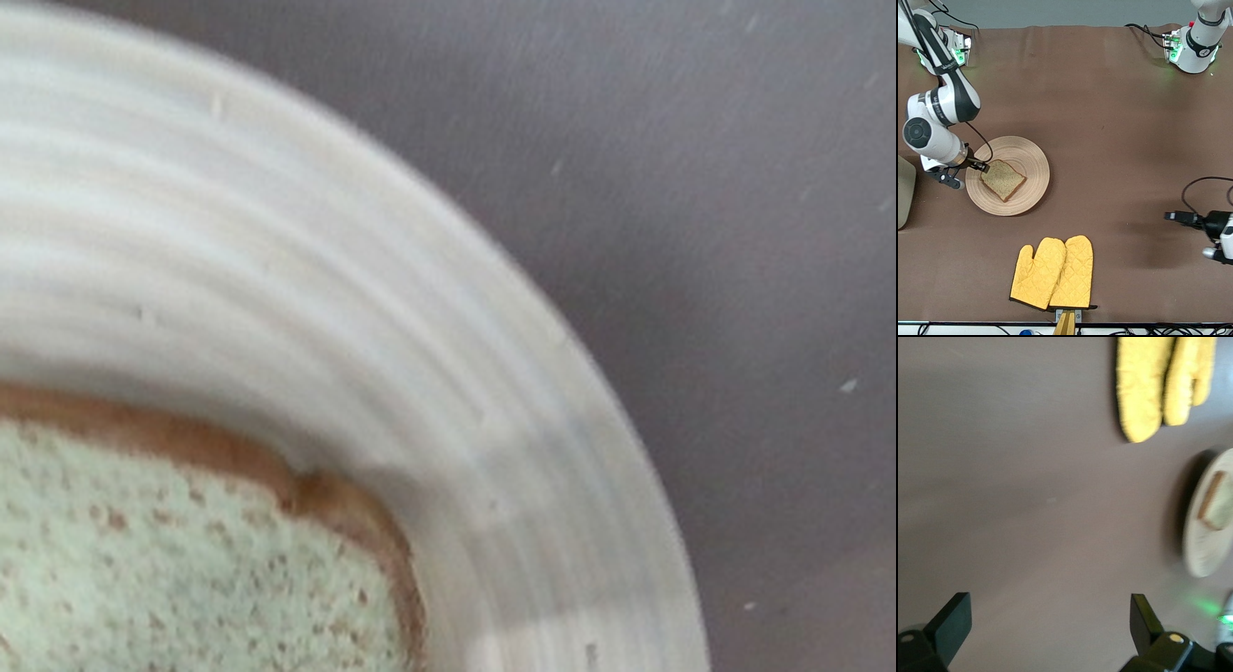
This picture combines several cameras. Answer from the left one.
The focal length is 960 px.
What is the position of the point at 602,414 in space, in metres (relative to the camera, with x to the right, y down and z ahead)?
(0.027, 0.014, 0.168)

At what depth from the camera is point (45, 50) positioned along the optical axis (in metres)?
0.16

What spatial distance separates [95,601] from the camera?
0.617 feet

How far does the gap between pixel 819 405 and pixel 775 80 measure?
0.07m

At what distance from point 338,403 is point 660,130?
0.282 ft

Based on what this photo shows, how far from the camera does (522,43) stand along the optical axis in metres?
0.20

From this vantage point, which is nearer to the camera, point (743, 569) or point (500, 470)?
point (500, 470)

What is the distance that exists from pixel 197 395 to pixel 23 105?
6.3 centimetres

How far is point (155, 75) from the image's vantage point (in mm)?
163

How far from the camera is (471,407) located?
0.18m

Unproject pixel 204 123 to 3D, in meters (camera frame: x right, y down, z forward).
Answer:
(-0.041, -0.036, 0.166)

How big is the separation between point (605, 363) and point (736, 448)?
1.39 inches

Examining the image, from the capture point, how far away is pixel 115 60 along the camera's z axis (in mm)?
163

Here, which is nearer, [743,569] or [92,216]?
[92,216]

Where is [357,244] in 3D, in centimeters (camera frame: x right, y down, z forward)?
(-1.6, -1.6, 17.1)

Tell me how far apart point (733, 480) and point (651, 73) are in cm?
8.9

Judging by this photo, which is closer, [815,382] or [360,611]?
[360,611]

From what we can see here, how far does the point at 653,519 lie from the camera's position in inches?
6.73

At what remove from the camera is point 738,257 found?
20.4 centimetres

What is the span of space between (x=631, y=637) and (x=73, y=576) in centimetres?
11.1

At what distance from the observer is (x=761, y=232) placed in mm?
203
